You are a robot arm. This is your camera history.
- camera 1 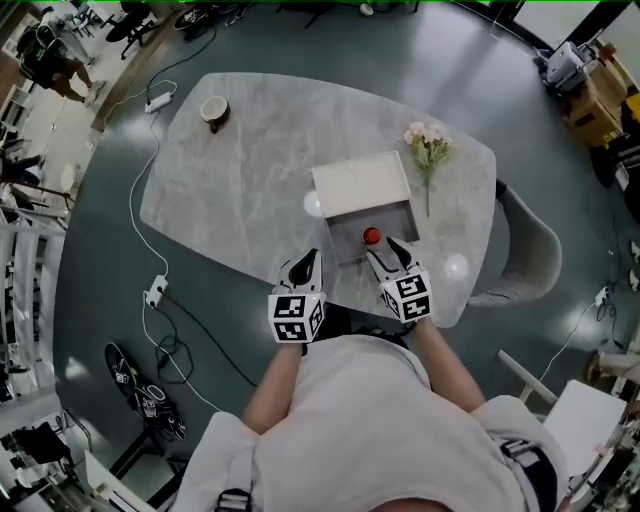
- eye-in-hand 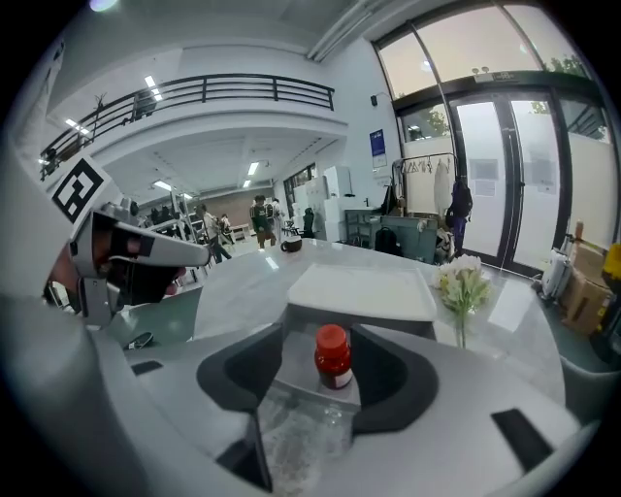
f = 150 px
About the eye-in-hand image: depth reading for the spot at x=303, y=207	17 feet.
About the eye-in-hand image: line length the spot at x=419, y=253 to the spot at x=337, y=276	7 feet.
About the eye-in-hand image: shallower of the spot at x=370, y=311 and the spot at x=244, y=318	The spot at x=370, y=311.
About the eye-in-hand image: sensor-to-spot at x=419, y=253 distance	6 feet.
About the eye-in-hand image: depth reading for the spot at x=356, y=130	8 feet.
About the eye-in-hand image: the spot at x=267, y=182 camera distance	19 feet.
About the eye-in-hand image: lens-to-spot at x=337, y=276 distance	1 foot.
